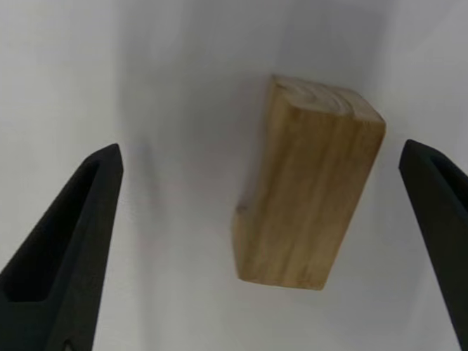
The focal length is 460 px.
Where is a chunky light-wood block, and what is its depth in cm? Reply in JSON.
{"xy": [325, 125], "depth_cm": 11.4}
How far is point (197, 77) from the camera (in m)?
0.142
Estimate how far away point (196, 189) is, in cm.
16.0
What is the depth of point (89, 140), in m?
0.147
